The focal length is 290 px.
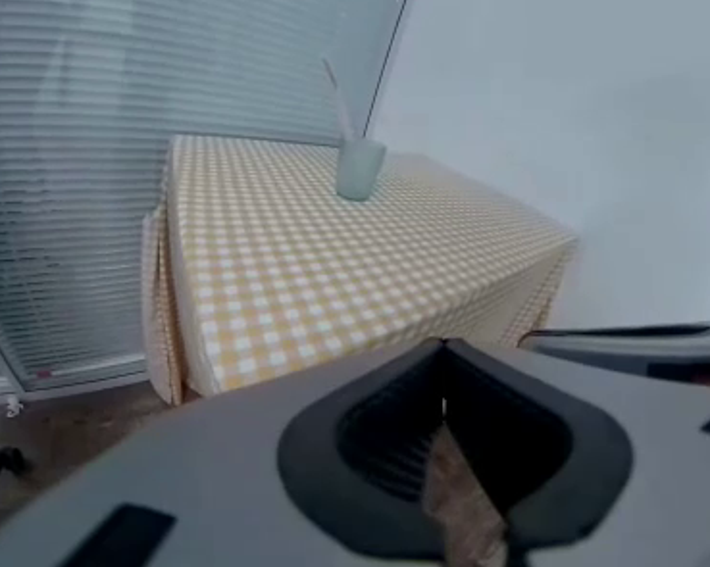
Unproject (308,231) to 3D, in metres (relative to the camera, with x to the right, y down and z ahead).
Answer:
(-0.058, -0.063, 0.365)

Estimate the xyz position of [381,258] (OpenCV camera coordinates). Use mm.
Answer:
(31, -29, 347)

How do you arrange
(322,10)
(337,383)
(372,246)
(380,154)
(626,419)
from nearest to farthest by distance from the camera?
(626,419) → (337,383) → (372,246) → (380,154) → (322,10)

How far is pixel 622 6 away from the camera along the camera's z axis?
0.265m

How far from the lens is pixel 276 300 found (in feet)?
0.853

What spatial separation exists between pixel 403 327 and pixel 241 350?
13.2 cm

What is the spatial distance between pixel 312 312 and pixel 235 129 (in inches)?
23.35

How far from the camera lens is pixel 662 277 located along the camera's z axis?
1.521 feet

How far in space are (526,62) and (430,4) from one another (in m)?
0.363

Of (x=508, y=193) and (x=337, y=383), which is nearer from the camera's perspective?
(x=337, y=383)

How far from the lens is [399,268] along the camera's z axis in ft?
1.109

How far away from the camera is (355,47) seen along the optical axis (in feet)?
1.996

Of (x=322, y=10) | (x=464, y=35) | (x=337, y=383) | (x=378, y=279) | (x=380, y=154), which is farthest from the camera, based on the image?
(x=464, y=35)

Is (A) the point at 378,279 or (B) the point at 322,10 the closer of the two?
(A) the point at 378,279

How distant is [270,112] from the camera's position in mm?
643

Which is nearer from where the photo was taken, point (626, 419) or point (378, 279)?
point (626, 419)

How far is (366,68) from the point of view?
0.662 meters

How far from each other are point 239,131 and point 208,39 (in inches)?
8.77

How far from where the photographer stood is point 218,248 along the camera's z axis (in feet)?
0.979

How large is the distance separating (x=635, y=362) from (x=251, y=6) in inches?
31.11

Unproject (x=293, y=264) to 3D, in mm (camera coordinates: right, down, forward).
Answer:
(-63, -18, 306)

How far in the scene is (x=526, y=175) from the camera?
647 millimetres

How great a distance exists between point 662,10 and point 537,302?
0.803 metres
